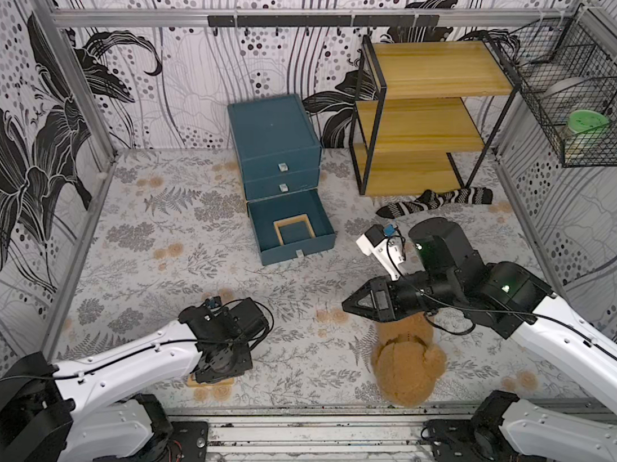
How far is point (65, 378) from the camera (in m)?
0.450
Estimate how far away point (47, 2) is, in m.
0.898
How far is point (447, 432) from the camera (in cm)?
75.8
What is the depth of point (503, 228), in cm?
106.0
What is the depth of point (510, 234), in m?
1.050
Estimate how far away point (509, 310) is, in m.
0.480
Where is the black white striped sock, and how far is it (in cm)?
(428, 200), 109.4 cm
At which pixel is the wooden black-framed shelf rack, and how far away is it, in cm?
(411, 107), 113.6 cm
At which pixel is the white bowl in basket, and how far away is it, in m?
(577, 93), 0.805 m
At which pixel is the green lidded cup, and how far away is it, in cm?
(581, 121), 80.9 cm
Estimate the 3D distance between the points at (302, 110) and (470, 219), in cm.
52.1
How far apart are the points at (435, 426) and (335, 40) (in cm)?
85.8
